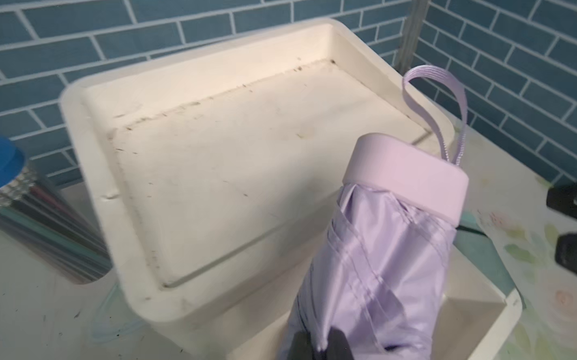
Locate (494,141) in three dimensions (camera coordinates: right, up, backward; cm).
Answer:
(51.2, 8.7, -62.0)

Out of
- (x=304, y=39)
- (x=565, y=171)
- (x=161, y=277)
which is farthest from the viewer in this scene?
(x=565, y=171)

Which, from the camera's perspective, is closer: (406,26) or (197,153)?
(197,153)

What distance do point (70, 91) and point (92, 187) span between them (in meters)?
0.089

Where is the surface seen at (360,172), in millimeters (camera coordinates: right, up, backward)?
(31, 3, -112)

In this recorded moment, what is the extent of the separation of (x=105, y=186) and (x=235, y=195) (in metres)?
0.078

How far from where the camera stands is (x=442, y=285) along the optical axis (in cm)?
8.8

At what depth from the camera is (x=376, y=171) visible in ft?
0.357

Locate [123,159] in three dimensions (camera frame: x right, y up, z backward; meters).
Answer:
(-0.124, 0.015, -0.225)

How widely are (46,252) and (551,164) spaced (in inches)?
34.65

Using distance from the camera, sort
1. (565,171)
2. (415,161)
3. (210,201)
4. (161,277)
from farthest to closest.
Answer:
(565,171), (210,201), (161,277), (415,161)

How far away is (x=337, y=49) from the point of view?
0.303 metres

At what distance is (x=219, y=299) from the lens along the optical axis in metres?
0.157

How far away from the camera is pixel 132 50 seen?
472mm

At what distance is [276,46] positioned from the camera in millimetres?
281

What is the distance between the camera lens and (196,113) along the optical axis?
0.262 metres

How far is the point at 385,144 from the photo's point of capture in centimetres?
11.3

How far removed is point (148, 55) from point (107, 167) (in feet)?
1.209

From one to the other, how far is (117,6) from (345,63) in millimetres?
353

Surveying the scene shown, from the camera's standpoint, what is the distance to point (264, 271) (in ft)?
0.536

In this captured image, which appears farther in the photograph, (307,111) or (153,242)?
(307,111)

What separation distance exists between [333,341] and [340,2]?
64.7 centimetres

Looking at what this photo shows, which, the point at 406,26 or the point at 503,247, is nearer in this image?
the point at 503,247
